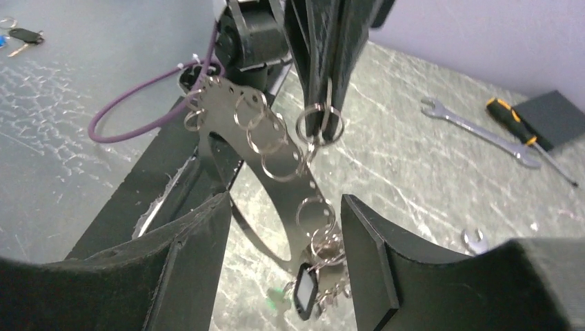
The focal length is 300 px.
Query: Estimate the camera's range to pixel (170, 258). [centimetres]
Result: Maybe 7.9 cm.
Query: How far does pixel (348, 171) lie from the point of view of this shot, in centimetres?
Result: It's 43.2 cm away.
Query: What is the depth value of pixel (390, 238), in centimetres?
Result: Roughly 8.5 cm from the viewpoint.
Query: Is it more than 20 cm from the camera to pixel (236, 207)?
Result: yes
